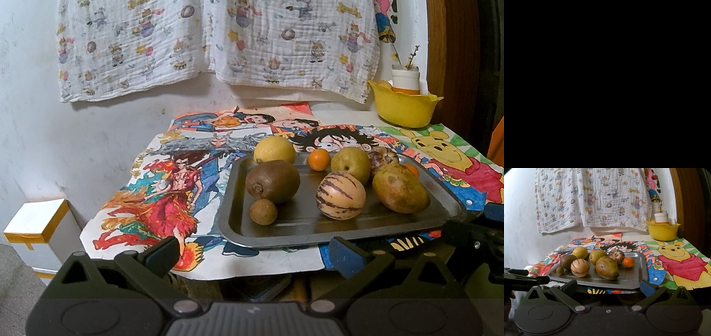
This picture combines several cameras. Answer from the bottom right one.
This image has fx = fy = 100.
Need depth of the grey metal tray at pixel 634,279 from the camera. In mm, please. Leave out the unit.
230
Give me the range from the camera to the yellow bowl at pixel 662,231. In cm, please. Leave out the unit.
42.3
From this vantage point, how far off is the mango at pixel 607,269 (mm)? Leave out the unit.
221
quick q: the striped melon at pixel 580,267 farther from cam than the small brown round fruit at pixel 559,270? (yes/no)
no
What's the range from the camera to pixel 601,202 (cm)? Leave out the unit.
56.2
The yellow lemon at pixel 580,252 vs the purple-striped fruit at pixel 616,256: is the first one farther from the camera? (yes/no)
yes
